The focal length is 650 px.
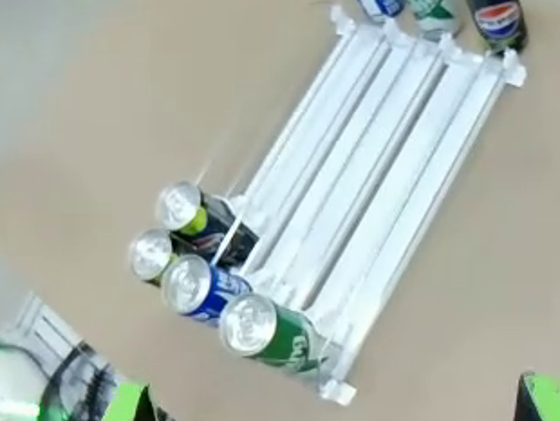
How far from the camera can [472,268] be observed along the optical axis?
1.931ft

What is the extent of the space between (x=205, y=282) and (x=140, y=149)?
1.202ft

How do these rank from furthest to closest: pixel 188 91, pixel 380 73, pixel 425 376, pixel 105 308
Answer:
pixel 188 91 → pixel 105 308 → pixel 380 73 → pixel 425 376

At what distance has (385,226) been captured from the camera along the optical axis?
642 mm

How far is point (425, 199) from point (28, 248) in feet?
1.92

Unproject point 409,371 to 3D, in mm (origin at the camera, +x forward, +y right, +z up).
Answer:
(583, 116, -148)

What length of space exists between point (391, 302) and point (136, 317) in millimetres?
315

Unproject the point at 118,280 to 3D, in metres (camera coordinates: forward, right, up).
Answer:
(0.797, -0.201, -0.087)

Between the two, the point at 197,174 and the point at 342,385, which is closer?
the point at 342,385

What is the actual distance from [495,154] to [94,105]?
0.60 m

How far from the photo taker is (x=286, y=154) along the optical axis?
734mm

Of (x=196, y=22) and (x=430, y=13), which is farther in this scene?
(x=196, y=22)

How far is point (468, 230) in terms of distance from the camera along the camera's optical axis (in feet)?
1.98

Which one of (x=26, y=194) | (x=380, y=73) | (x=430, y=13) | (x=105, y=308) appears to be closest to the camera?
(x=430, y=13)

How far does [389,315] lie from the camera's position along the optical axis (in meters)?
0.61

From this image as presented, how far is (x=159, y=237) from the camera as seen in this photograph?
0.62 meters

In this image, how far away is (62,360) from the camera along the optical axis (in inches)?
38.90

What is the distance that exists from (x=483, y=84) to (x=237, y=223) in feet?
0.94

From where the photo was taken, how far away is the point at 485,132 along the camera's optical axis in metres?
0.63

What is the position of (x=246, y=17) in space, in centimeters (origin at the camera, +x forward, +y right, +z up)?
(86.2, -4.8, 26.0)

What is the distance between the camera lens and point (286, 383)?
0.64m

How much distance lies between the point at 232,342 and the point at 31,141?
640 mm
